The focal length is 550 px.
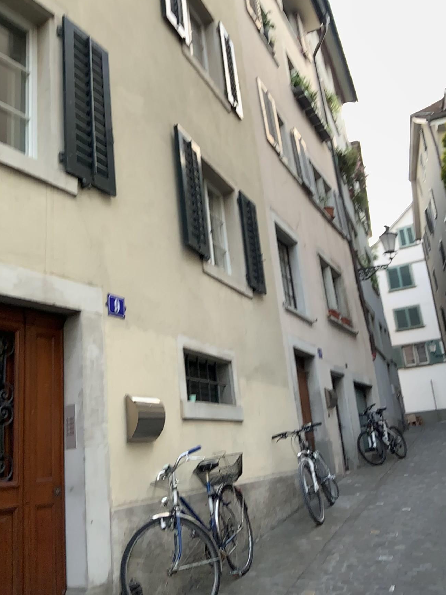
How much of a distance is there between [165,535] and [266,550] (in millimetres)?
1481

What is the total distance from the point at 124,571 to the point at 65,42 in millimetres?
3850

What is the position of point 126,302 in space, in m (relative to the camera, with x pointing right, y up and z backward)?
(-0.75, -0.04, -4.33)

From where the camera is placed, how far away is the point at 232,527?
454 cm

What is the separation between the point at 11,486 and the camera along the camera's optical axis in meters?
3.24

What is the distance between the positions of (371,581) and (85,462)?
220cm

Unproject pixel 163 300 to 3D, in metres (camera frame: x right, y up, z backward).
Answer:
(-0.53, -0.03, -4.86)

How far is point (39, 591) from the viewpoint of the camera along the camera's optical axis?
10.6ft

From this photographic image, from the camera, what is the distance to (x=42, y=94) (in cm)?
414

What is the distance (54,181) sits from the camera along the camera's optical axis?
3.83 metres

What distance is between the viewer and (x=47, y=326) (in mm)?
3766

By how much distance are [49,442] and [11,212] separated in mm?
1481

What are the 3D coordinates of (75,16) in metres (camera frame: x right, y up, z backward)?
(-1.20, 2.28, -4.48)

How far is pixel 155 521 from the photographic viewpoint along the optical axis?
373cm

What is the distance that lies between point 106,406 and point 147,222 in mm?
1761

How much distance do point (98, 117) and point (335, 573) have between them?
3964 mm

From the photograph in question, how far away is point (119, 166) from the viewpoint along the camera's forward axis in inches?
180

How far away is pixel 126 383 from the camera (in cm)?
407
